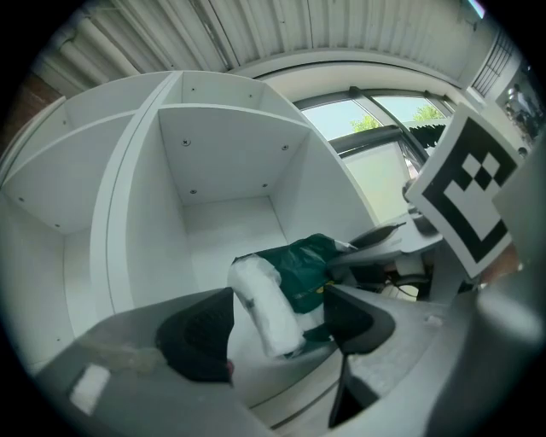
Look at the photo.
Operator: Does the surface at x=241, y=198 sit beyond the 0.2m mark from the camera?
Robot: Yes.
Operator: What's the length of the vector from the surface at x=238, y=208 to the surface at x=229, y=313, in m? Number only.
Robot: 0.294
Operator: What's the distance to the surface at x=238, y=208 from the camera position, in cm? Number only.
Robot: 34.3
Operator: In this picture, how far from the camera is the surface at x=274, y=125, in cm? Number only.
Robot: 18.6
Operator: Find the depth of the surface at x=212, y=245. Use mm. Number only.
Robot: 279
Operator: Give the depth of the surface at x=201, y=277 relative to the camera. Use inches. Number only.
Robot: 9.5
